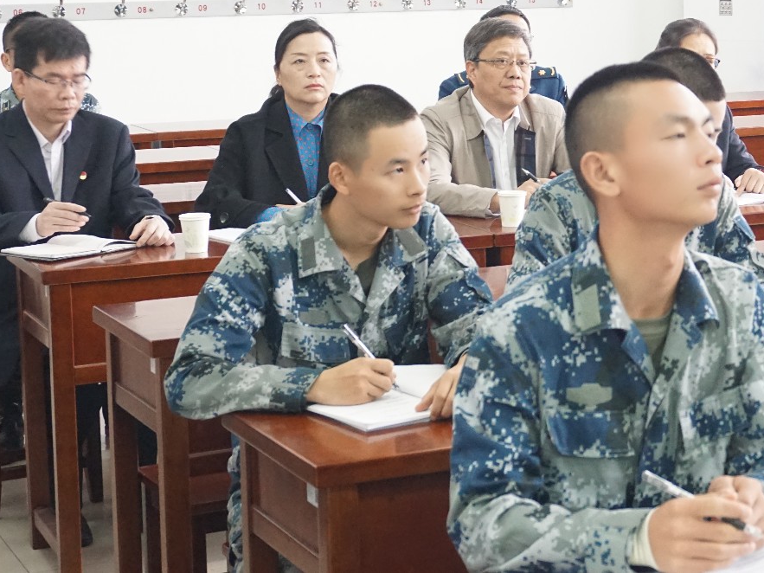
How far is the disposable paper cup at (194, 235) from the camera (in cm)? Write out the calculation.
Edge pixels: (194, 211), (194, 253)
True size ≈ 10.3 cm
Size in pixels = 253 − 211 = 42 px
Focal length ≈ 1960 px
Distance = focal length × true size ÷ size in pixels = 1960 × 10.3 ÷ 42 = 480.7 cm
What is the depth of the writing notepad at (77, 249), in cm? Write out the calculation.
Edge pixels: (1, 253), (136, 246)
True size ≈ 34.8 cm
Size in pixels = √((136 − 1)² + (253 − 246)²) = 135 px
Distance = focal length × true size ÷ size in pixels = 1960 × 34.8 ÷ 135 = 505.2 cm
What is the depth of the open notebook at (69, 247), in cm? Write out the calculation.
Edge pixels: (1, 253), (136, 245)
True size ≈ 34.7 cm
Size in pixels = √((136 − 1)² + (253 − 245)²) = 135 px
Distance = focal length × true size ÷ size in pixels = 1960 × 34.7 ÷ 135 = 503.8 cm
